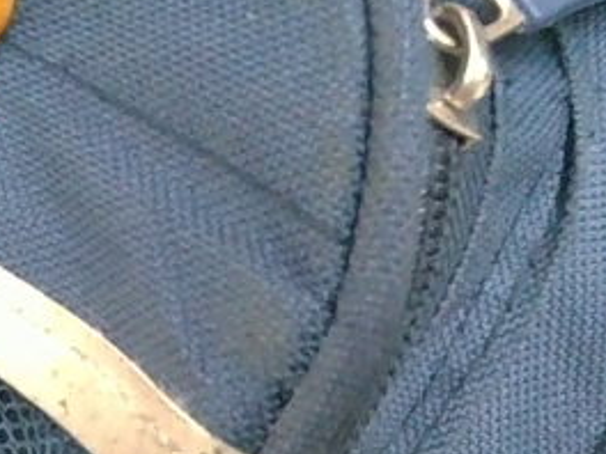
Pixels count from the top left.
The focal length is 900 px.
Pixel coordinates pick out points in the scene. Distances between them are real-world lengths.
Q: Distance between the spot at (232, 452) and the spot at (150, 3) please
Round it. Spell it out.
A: Two inches
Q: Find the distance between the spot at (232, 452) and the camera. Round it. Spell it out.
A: Three inches
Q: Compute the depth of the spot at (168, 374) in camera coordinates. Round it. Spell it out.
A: Three inches
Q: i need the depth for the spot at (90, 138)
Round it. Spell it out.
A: Three inches
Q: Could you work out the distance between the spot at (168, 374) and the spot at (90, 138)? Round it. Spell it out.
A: One inch
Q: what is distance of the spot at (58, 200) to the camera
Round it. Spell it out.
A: Three inches
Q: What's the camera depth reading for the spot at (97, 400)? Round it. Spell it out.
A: Three inches
